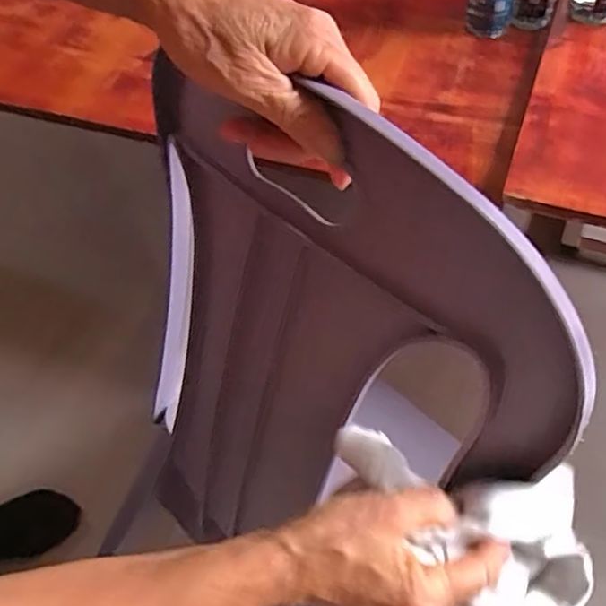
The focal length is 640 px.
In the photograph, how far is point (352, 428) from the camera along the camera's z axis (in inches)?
15.09

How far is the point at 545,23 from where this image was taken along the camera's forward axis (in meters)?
0.747

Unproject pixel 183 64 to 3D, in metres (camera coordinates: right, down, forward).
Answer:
(-0.054, -0.111, 0.296)

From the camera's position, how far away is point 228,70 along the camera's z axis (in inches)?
11.09

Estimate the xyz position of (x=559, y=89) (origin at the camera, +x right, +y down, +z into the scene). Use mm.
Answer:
(276, -230, 643)

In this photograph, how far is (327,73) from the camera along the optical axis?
285 millimetres

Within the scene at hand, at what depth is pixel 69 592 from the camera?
32.0 cm

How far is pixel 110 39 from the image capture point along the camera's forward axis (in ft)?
2.716

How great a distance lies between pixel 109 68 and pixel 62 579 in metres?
0.633

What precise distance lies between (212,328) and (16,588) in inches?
7.84

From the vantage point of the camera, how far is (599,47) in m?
0.682

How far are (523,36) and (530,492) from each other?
1.918 feet

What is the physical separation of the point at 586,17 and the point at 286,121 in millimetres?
602

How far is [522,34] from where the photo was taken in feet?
2.419

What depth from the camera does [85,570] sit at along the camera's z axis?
332 millimetres

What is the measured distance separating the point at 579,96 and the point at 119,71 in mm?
534

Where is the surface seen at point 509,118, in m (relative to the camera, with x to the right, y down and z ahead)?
(0.223, -0.199, 0.653)
